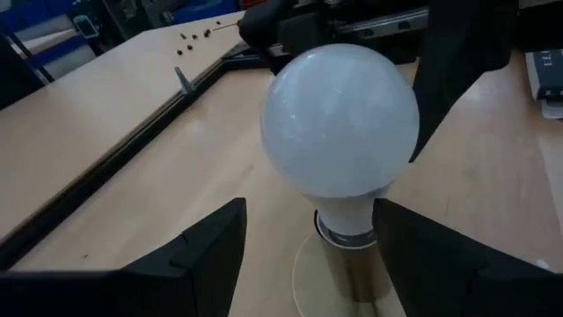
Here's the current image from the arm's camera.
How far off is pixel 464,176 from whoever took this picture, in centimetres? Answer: Around 23.9cm.
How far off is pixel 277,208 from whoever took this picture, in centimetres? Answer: Around 27.0cm.
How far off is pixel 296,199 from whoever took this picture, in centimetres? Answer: Around 27.3cm.
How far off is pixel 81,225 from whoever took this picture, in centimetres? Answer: Around 33.2cm.
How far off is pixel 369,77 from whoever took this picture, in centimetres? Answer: Around 9.8cm.
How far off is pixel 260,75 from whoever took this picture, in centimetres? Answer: Around 52.3cm.
